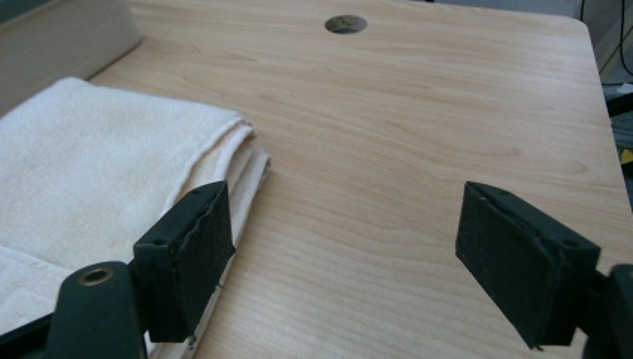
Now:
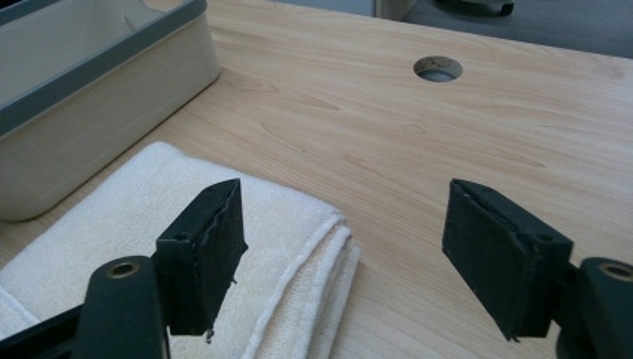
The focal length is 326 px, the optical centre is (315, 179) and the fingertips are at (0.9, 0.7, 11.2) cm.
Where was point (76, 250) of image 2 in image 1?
out of view
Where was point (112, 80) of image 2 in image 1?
[16, 29]
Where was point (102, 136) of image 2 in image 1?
[11, 91]
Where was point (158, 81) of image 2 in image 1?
[72, 38]
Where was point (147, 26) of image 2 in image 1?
out of view
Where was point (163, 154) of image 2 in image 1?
[74, 84]
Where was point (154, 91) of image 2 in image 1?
[68, 49]
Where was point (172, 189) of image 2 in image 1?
[83, 109]
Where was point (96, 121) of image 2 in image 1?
[2, 73]
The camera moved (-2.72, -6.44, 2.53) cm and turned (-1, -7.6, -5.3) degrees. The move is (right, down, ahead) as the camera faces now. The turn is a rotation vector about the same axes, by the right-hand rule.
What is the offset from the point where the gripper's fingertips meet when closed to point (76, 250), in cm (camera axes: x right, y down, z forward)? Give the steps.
Match in image 1: out of view, so can't triangulate
Depth ≈ 16.9 cm
Right of the camera = (x - centre x) · depth / focal length = (76 - 315) · 16.9 / 326 = -12.4 cm
Down from the camera = (y - centre y) · depth / focal length = (250 - 179) · 16.9 / 326 = 3.7 cm
From the fingertips = (right, down, depth) - fingertips = (-12.4, 3.7, 16.9) - (0.9, 0.7, 11.2) = (-13.3, 3.0, 5.7) cm
Between the fingers? no
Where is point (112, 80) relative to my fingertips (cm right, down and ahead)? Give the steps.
Match in image 1: (16, 29)
Lens distortion: small
With the camera's turn undone = (16, 29) rotated by (1, 7.6, 5.3) degrees = (99, 15)
Disparity in y = 15 - 80 = -65 px
Pixels from centre = 15 - 179 = -164 px
Depth = (focal length · move down - pixels from centre · move ahead) / disparity = (326 · (-6.44) - (-164) · 2.53) / (-65) = (-2099.44 - (-414.92)) / (-65) = -1684.52 / (-65) = 25.9 cm
Right of the camera ≈ -16.4 cm
Down from the camera ≈ -7.9 cm
From the fingertips = (right, down, depth) - fingertips = (-16.4, -7.9, 25.9) - (0.9, 0.7, 11.2) = (-17.3, -8.6, 14.7) cm
Between the fingers? no
